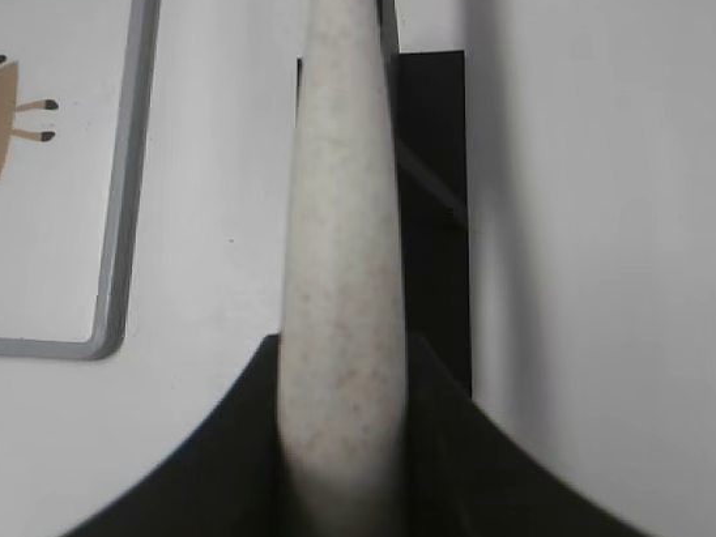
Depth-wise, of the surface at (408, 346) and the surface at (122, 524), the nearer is the surface at (122, 524).
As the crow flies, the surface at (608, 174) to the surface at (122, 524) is 26.5 cm.
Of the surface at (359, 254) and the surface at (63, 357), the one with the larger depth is the surface at (63, 357).
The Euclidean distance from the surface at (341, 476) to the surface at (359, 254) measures 3.1 cm.
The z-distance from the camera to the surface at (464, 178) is 28.8 cm.
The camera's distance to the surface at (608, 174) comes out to 28.4 cm.
